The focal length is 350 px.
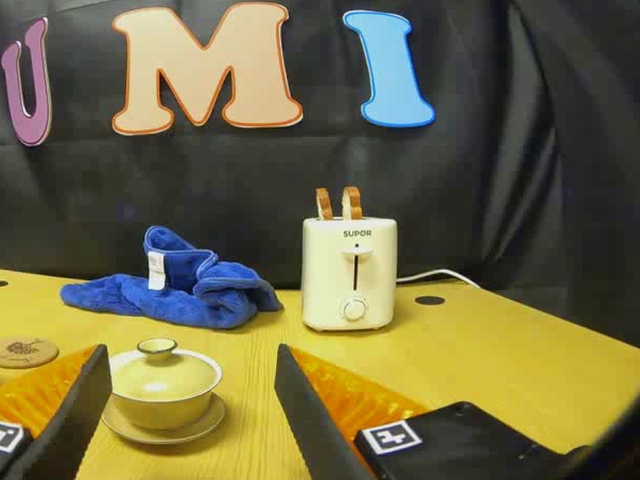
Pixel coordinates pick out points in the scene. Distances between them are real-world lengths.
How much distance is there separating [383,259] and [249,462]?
328 millimetres

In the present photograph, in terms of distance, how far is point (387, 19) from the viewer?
0.64 metres

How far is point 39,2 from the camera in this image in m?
0.45

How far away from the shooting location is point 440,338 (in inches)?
17.68

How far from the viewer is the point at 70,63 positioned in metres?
0.51

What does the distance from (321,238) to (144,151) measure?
16.54 inches

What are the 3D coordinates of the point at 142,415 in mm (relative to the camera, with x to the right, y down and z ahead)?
(-105, 141, 183)

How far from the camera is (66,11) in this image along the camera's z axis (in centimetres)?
48.0

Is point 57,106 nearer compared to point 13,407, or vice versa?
point 13,407

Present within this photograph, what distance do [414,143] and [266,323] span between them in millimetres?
492

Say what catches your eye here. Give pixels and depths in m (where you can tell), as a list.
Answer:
- coaster (20, 352): 0.259 m
- teacup (165, 386): 0.192 m
- blue towel (179, 286): 0.538 m
- table (531, 366)
- white toaster (349, 271): 0.462 m

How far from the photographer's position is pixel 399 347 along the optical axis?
42.5cm

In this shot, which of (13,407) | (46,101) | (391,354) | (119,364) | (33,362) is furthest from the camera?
(46,101)

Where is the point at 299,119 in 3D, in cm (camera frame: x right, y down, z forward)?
(-2.9, -26.8, 64.4)

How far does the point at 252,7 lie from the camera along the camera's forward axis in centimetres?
58.0

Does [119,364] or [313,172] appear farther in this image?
[313,172]

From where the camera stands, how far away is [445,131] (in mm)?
685

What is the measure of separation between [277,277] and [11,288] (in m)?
0.58
